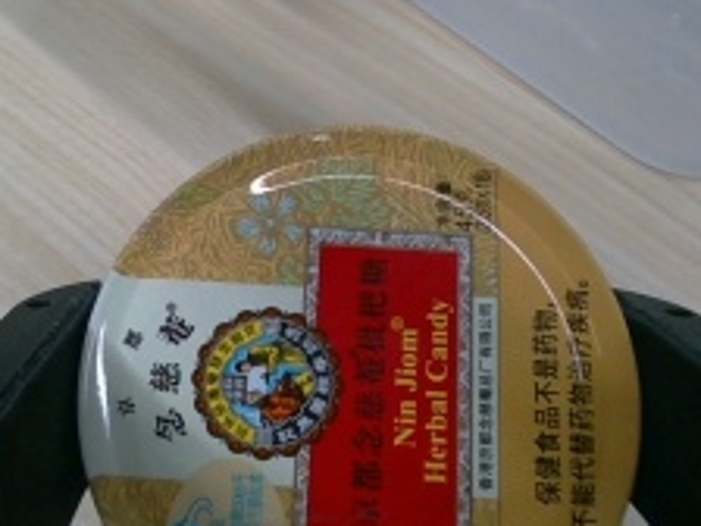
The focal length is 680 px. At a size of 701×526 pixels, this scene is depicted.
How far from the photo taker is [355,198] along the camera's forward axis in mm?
82

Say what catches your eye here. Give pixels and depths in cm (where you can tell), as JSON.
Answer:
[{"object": "round candy tin", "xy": [361, 399], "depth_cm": 7.8}, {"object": "clear plastic box", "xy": [618, 4]}]

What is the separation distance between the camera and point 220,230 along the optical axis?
0.264 ft

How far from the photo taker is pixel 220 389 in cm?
7.7

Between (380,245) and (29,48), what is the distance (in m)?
0.11

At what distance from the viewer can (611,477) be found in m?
0.08

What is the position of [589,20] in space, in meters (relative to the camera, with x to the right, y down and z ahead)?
(0.055, -0.056, 0.165)

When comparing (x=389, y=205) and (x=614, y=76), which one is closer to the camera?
(x=389, y=205)

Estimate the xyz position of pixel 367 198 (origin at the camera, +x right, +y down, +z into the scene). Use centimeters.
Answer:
(0.2, -0.8, 8.2)

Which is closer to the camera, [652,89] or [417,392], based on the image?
[417,392]

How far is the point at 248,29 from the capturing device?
0.15 metres

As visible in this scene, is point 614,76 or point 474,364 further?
point 614,76

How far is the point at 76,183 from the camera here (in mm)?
140

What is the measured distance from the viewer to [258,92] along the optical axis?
0.494ft

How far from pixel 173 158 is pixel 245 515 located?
9.0cm

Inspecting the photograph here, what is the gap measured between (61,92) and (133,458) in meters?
0.10

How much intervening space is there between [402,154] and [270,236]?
19 mm

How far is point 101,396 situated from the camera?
76mm
